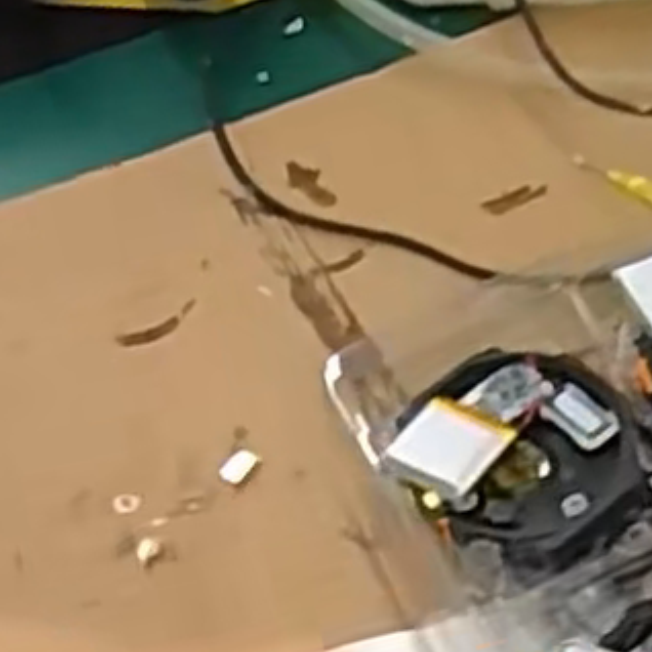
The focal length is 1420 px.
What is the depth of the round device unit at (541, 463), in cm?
30.4
